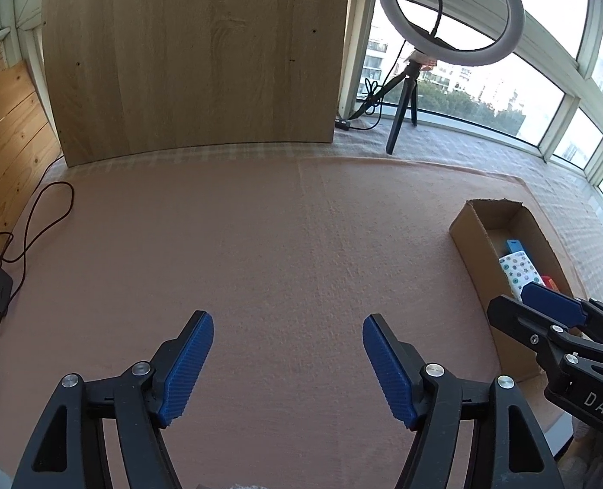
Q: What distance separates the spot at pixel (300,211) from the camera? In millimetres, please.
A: 354 mm.
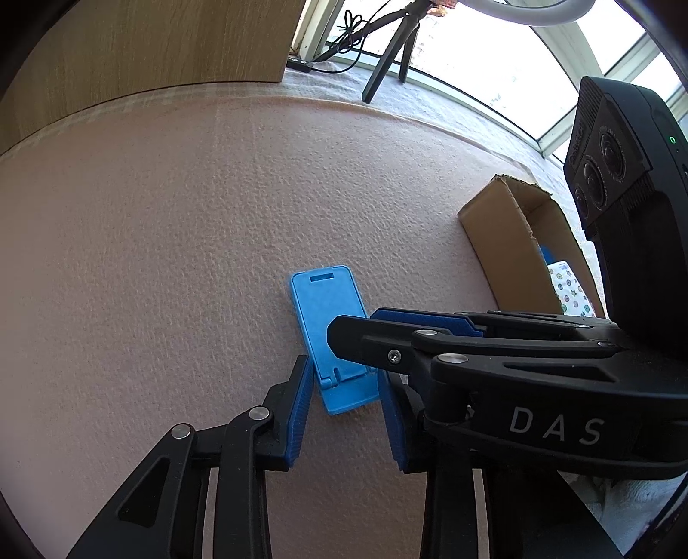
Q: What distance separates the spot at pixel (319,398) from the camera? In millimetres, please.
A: 133 mm.
